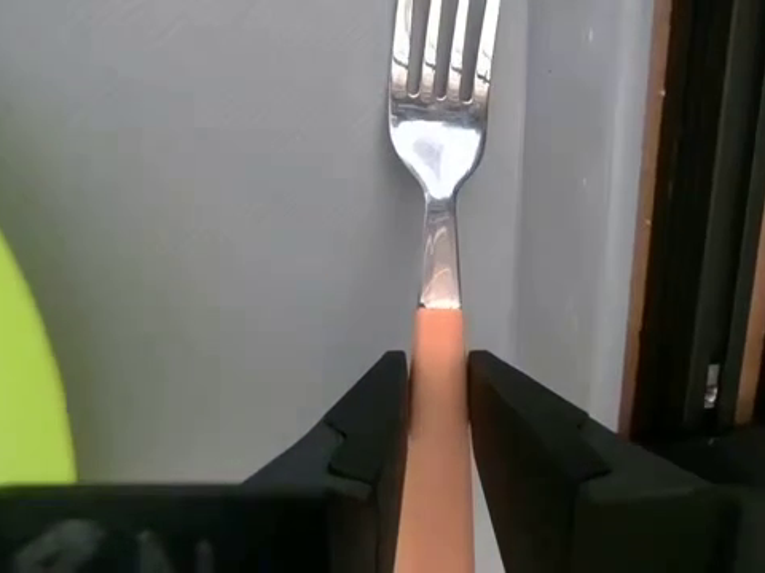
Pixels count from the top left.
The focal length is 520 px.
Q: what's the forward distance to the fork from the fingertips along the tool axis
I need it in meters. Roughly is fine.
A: 0.02 m
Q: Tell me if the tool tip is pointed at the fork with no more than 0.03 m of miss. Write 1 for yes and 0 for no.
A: 0
